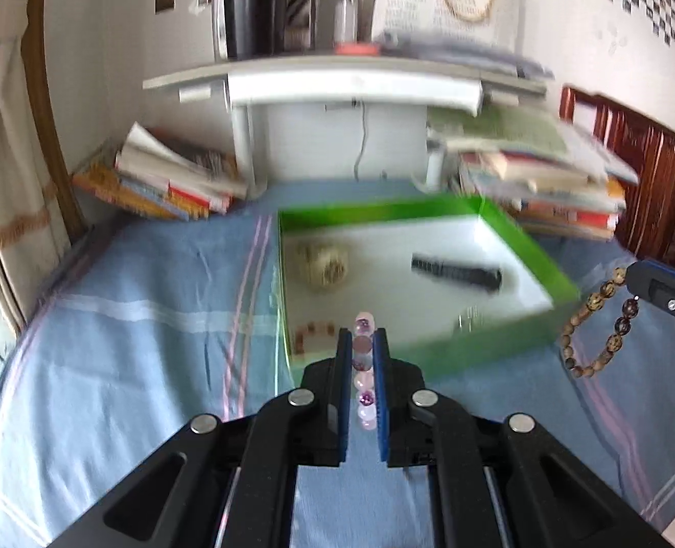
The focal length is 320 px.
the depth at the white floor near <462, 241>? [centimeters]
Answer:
41.9 centimeters
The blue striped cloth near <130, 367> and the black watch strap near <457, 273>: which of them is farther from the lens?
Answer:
the black watch strap
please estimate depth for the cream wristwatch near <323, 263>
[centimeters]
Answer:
33.6 centimeters
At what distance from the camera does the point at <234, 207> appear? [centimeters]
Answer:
49.0 centimeters
